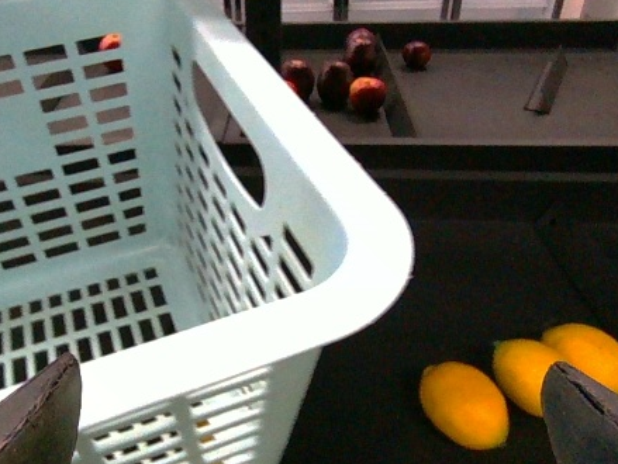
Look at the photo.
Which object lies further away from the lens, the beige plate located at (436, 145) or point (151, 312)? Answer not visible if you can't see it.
not visible

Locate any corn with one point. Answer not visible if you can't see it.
not visible

